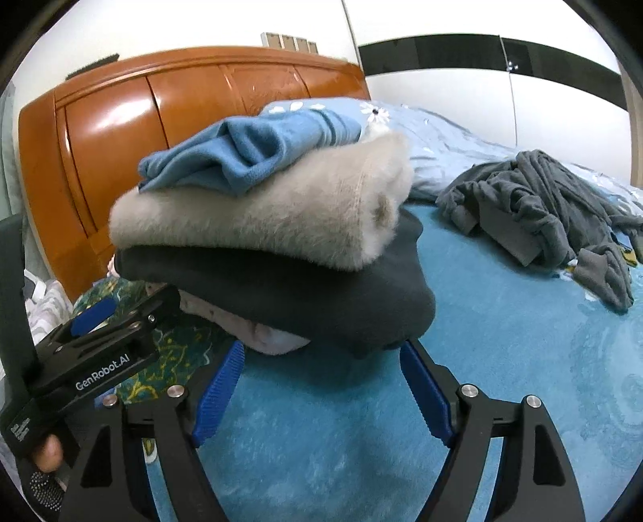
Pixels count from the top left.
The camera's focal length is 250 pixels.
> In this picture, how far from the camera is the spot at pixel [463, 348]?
17.3 cm
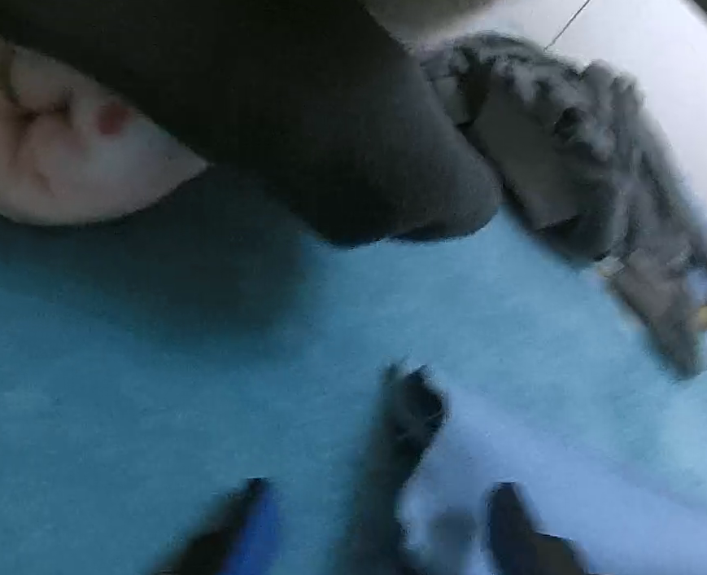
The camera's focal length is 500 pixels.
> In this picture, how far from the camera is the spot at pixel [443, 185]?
12.0 cm
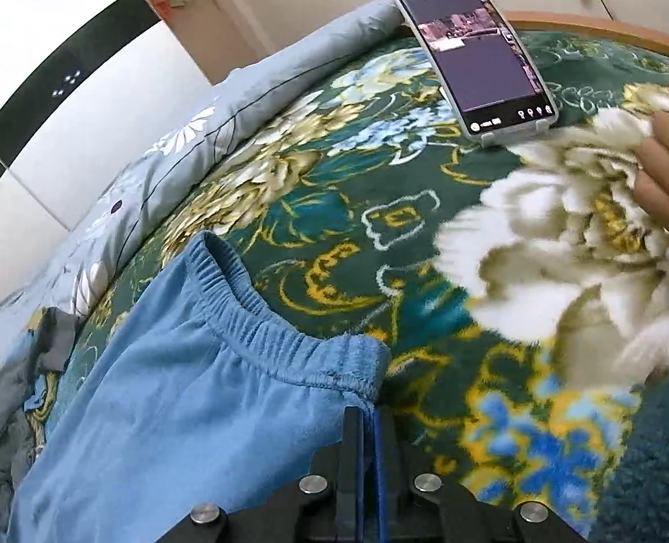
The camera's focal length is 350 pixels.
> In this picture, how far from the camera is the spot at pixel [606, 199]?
15.3 cm
